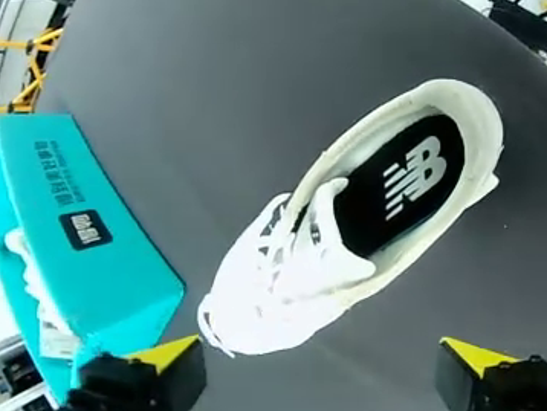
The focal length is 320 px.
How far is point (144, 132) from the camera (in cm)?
34.4
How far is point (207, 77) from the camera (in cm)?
29.7
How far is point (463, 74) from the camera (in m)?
0.21
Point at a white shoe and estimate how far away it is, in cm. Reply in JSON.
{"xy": [278, 272], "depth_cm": 20.5}
